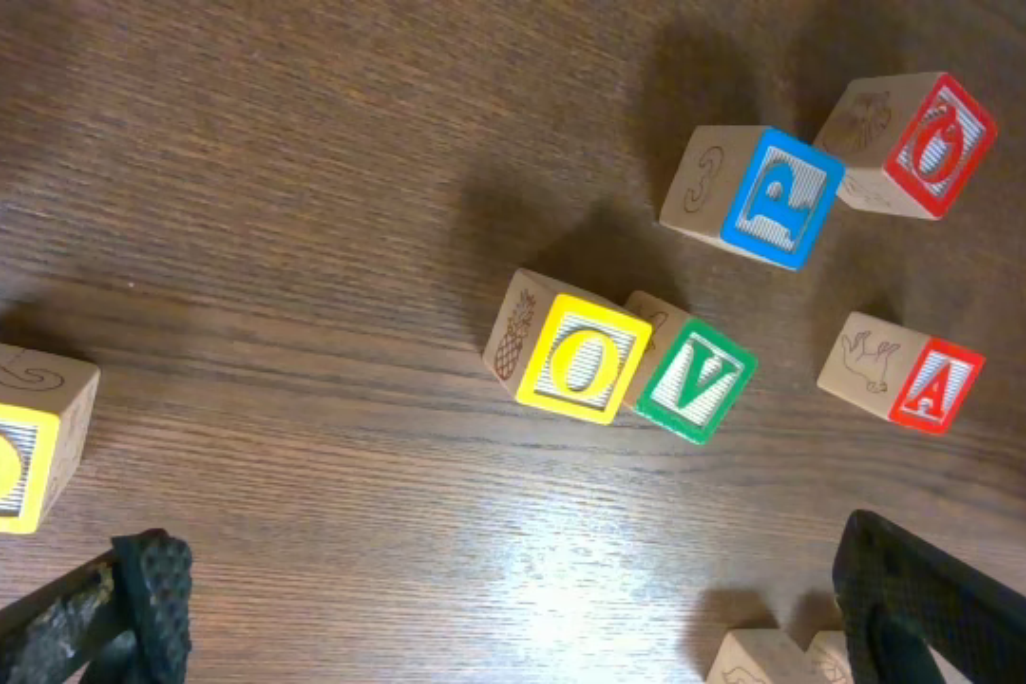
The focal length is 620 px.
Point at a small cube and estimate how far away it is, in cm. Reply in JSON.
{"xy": [903, 373], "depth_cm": 19.7}
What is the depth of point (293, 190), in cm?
15.5
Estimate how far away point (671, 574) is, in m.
0.24
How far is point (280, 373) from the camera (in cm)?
16.8
